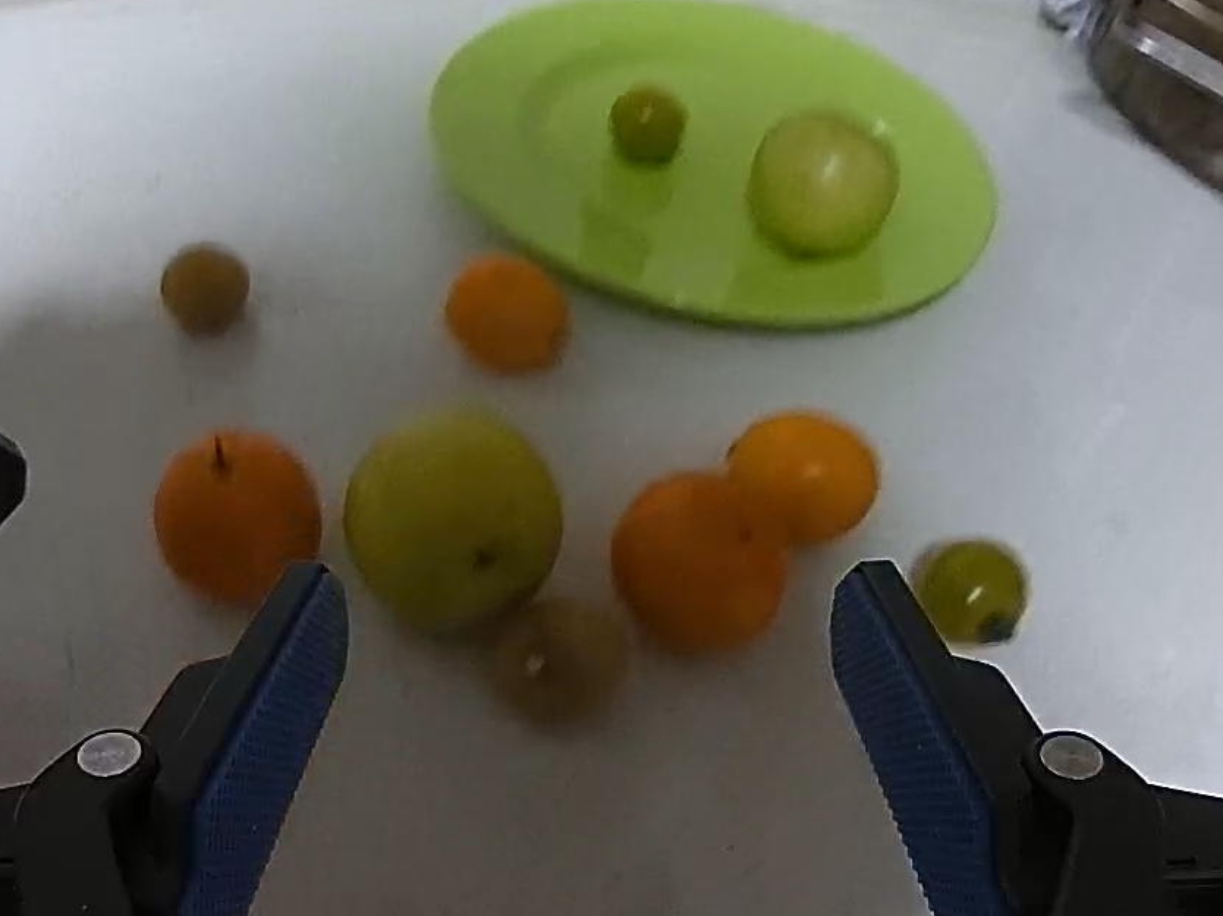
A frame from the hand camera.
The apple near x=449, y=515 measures 2 inches across.
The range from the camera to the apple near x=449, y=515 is 7 inches.
